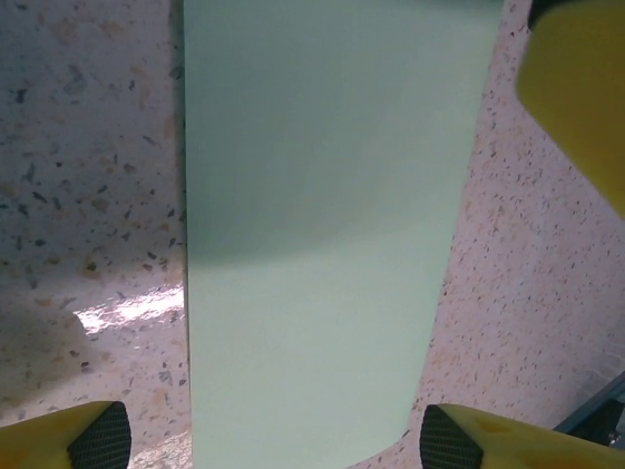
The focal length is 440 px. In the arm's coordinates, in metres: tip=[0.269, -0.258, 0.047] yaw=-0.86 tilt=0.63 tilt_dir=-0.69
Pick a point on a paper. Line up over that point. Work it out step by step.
Paper: pixel (333, 106)
Where the gripper would land: (198, 348)
Offset right in the image ≈ 0.044 m
Offset up in the image ≈ 0.062 m
Image right, in the arm's axes = (cos(yaw), sin(yaw)) = (cos(-0.86), sin(-0.86)) = (0.652, -0.758)
Image up, in the arm's axes = (-sin(yaw), cos(yaw)) = (0.758, 0.652)
Move = offset right * image right + offset up * image up = 0.044 * (0.652, -0.758) + 0.062 * (0.758, 0.652) = (0.076, 0.007) m
New position = tip + move = (0.269, -0.258) + (0.076, 0.007) = (0.345, -0.251) m
Distance to move = sqrt(0.076^2 + 0.007^2) = 0.076 m
Lined up before moving (within 0.02 m)? 0.076 >= 0.02, so no
